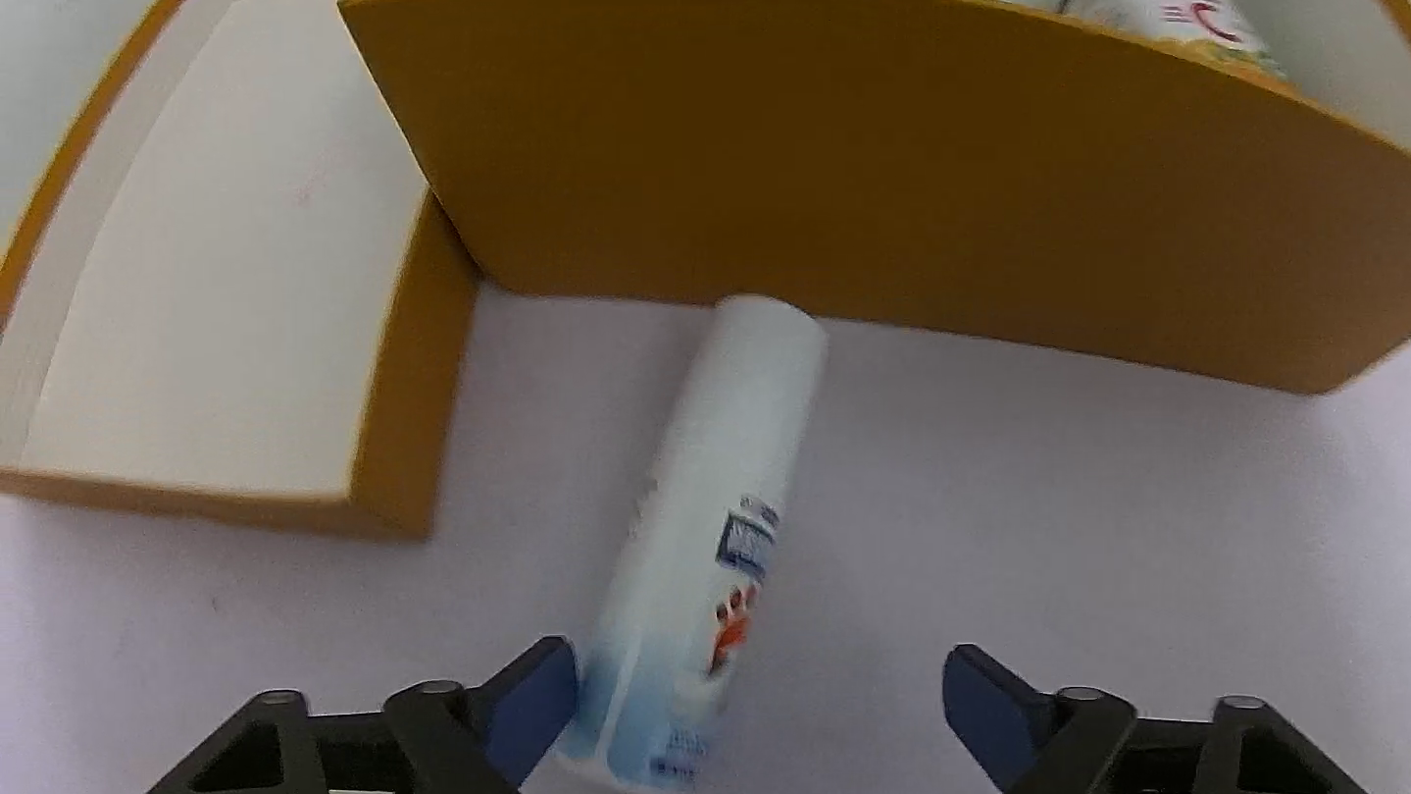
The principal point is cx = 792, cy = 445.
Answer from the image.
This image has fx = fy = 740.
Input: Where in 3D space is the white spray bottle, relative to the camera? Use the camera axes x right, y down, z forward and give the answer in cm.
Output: (-1.4, 1.4, 16.9)
